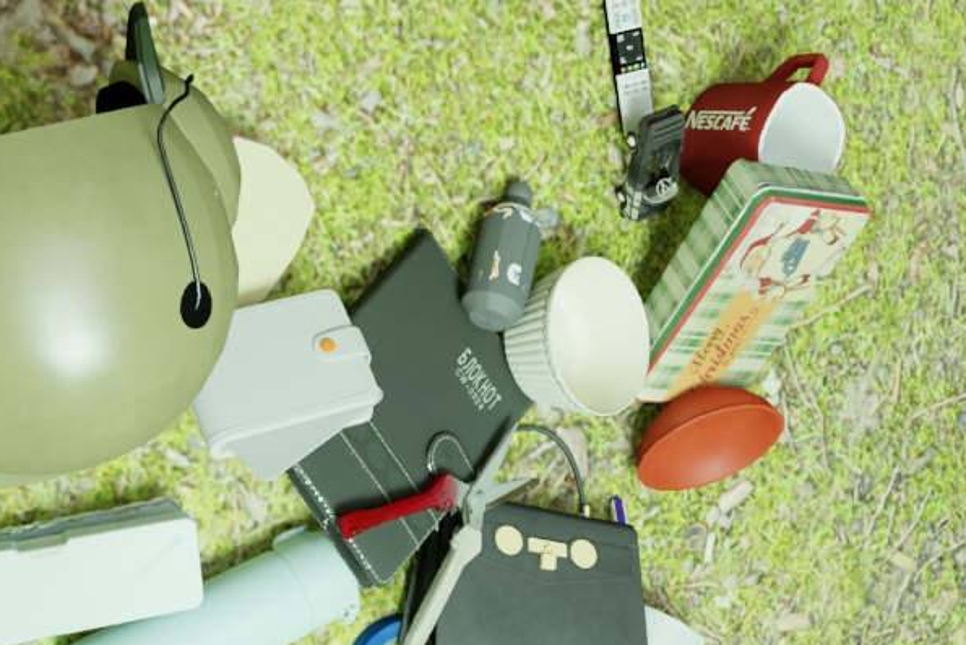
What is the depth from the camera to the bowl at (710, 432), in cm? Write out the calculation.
Opposite edges: (637, 475), (774, 407)
True size across the line of sight ≈ 12.2 cm
Size in the image = √((774 - 637)² + (475 - 407)²) = 153 px
Focal length ≈ 1490 px
Distance = focal length × true size / size in the image = 1490 × 12.2 / 153 = 118.8 cm
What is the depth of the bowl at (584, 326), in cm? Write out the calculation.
Opposite edges: (583, 256), (584, 414)
True size across the line of sight ≈ 11.6 cm
Size in the image = √((584 - 583)² + (414 - 256)²) = 158 px
Distance = focal length × true size / size in the image = 1490 × 11.6 / 158 = 109.4 cm
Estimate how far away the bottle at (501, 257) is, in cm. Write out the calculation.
Opposite edges: (520, 180), (488, 331)
True size across the line of sight ≈ 11.0 cm
Size in the image = √((520 - 488)² + (331 - 180)²) = 154 px
Distance = focal length × true size / size in the image = 1490 × 11.0 / 154 = 106.4 cm
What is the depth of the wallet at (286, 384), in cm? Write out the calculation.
Opposite edges: (200, 430), (361, 332)
True size across the line of sight ≈ 11.8 cm
Size in the image = √((361 - 200)² + (430 - 332)²) = 188 px
Distance = focal length × true size / size in the image = 1490 × 11.8 / 188 = 93.5 cm
